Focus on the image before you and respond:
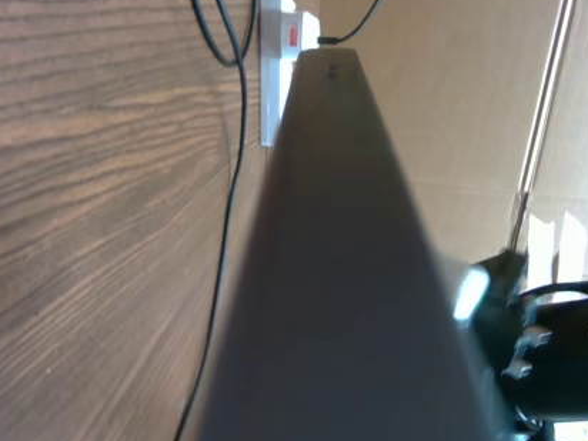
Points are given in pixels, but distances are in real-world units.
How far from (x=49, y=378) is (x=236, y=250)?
279 mm

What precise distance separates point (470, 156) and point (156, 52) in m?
0.746

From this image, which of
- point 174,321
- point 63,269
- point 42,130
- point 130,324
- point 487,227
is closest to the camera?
point 42,130

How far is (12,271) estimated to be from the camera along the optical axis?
20.0 centimetres

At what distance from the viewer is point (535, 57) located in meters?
0.808

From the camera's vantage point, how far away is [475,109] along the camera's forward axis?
861mm

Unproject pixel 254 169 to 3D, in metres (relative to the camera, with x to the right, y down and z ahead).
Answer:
(-0.044, -0.058, 0.535)

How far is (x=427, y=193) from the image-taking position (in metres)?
0.945

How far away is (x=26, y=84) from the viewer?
19.6 cm

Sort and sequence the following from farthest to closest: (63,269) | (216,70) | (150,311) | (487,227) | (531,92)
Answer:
(487,227) → (531,92) → (216,70) → (150,311) → (63,269)

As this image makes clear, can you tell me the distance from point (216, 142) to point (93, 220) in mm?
178

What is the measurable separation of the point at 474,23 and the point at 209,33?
24.60 inches

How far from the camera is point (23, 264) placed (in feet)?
0.674

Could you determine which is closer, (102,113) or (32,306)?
(32,306)

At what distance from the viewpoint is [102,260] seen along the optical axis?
261mm

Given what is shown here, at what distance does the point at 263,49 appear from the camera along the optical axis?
19.86 inches

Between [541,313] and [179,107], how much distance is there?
26.4 centimetres

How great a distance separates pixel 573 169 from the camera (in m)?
0.873

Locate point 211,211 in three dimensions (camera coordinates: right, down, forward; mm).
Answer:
(-71, -7, 416)

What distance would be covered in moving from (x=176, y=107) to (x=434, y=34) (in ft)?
2.146

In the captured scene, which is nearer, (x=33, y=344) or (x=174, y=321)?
(x=33, y=344)

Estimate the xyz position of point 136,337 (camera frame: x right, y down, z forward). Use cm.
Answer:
(-10.1, 7.6, 30.7)

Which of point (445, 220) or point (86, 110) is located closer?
point (86, 110)
